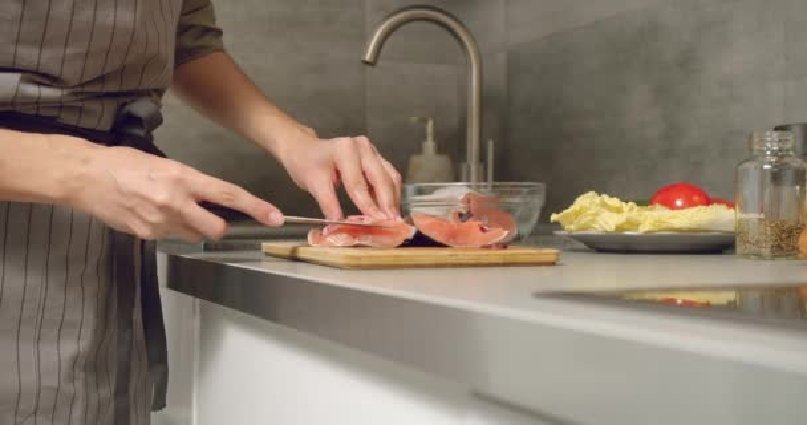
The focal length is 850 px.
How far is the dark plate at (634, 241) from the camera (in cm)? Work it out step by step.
Endpoints: (557, 235), (734, 237)
Actual span: about 18.7 cm
Span in the image = sqrt((734 - 557)^2 + (237 - 235)^2) = 177 px
Distance from the camera = focal length * actual span / span in the image = 850 * 18.7 / 177 = 89.8 cm
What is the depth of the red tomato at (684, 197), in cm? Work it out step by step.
Endpoints: (649, 203), (709, 195)
Actual span: about 7.1 cm
Span in the image = sqrt((709 - 649)^2 + (203 - 195)^2) = 61 px
Distance from the camera = focal length * actual span / span in the image = 850 * 7.1 / 61 = 98.9 cm
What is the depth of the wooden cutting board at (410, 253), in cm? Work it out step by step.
Endpoints: (264, 253), (559, 259)
Actual span: about 24.1 cm
Span in the image = sqrt((559 - 264)^2 + (259 - 253)^2) = 295 px
Distance from the camera = focal length * actual span / span in the image = 850 * 24.1 / 295 = 69.4 cm
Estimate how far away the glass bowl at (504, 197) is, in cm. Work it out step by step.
Endpoints: (407, 210), (542, 210)
Actual span: about 14.2 cm
Span in the image = 542 - 407 = 135 px
Distance from the camera = focal length * actual span / span in the image = 850 * 14.2 / 135 = 89.4 cm
